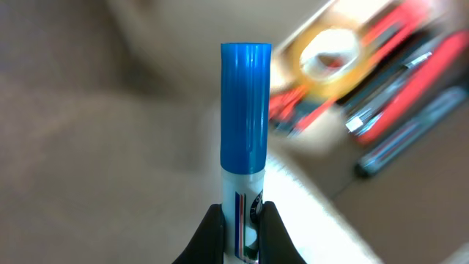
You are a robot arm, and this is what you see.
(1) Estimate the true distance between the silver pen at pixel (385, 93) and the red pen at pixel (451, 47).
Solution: 5.7 cm.
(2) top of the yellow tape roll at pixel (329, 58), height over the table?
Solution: 2.3 cm.
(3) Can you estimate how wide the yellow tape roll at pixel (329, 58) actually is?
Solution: 5.5 cm.
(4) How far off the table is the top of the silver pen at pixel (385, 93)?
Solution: 1.6 cm.
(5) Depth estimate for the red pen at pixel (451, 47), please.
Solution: 17.8 cm.
